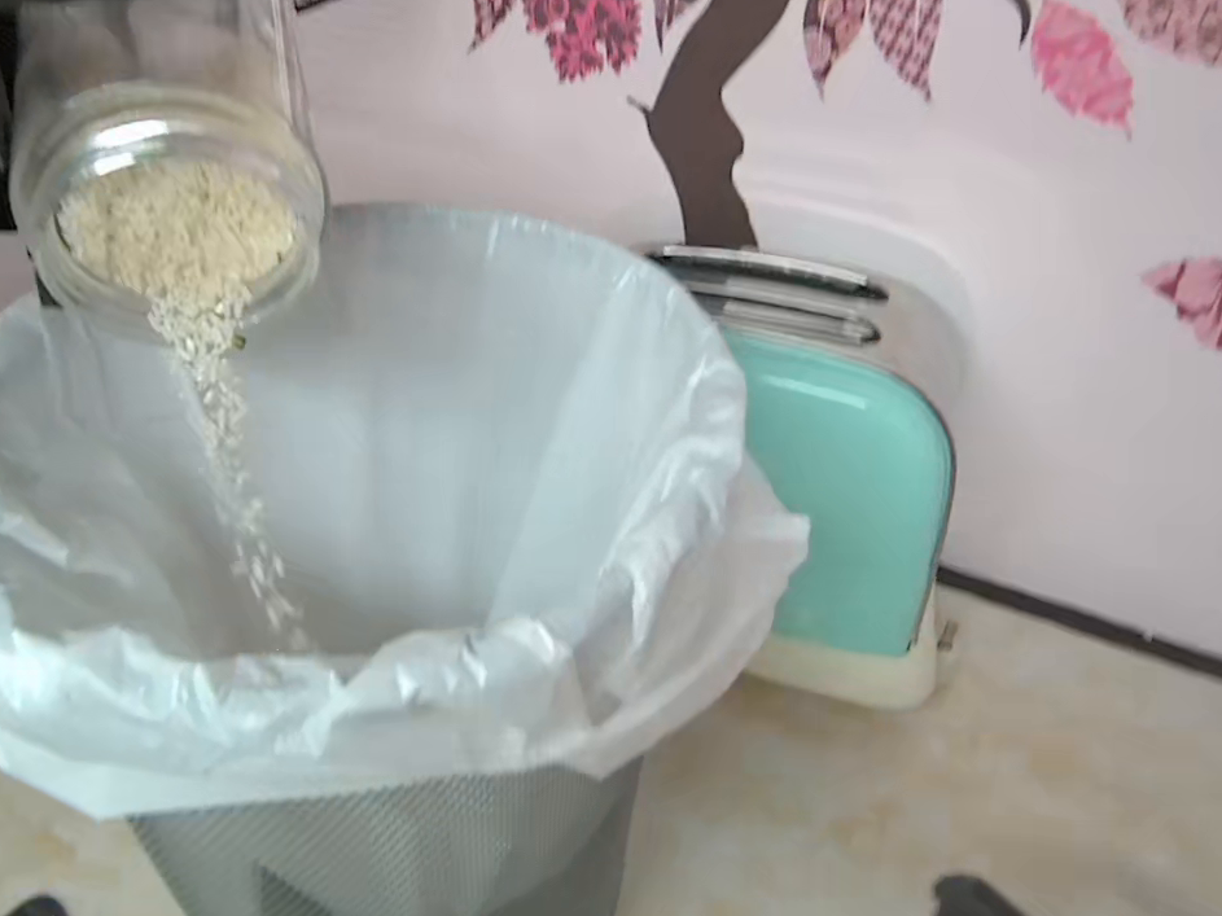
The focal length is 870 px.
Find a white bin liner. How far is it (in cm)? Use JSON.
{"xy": [539, 540], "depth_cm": 39.2}
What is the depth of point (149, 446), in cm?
36.5
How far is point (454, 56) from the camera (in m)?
0.646
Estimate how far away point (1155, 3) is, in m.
0.449
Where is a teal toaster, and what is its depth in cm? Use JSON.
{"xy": [841, 340], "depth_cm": 46.9}
